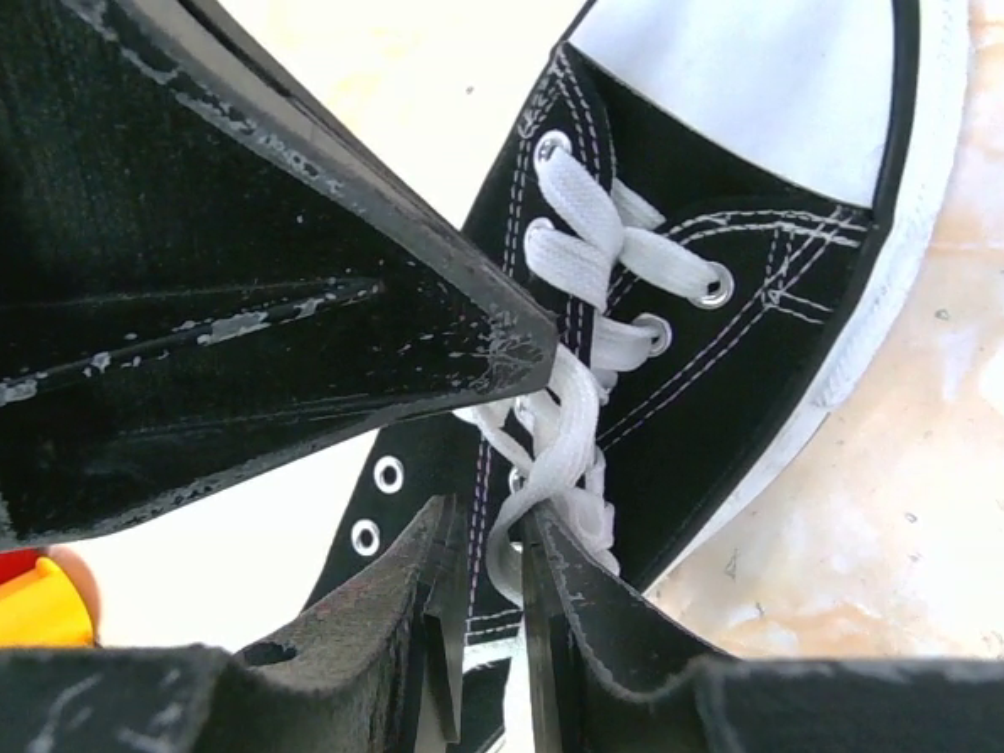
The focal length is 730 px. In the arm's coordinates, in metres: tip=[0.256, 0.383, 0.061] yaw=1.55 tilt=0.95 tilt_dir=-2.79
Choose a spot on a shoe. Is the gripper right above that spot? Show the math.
Shoe: pixel (711, 201)
Going straight down, the gripper lands at: (501, 507)
Offset right in the picture ≈ 0.043 m
Offset up in the picture ≈ 0.060 m
Picture right, in the arm's axes = (cos(yaw), sin(yaw)) = (cos(1.55), sin(1.55)) = (0.021, 1.000)
Picture up, in the arm's axes = (-sin(yaw), cos(yaw)) = (-1.000, 0.021)
Move = offset right · picture right + offset up · picture up = 0.043 · (0.021, 1.000) + 0.060 · (-1.000, 0.021) = (-0.059, 0.044) m
Goal = tip + move = (0.256, 0.383) + (-0.059, 0.044) = (0.197, 0.427) m
Length of the move = √((-0.059)² + 0.044²) = 0.074 m
Lined up (within 0.02 m)? 0.074 ≥ 0.02, so no
